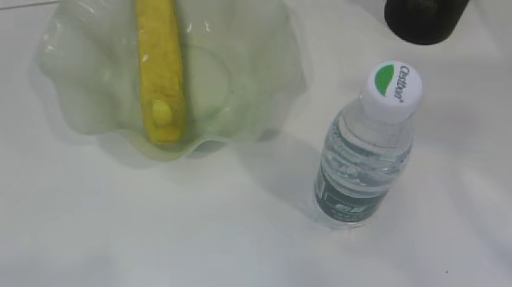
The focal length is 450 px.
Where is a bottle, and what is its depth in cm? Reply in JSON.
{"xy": [365, 153], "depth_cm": 28.8}
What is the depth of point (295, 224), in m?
0.404
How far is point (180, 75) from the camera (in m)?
0.416
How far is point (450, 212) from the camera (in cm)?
41.9
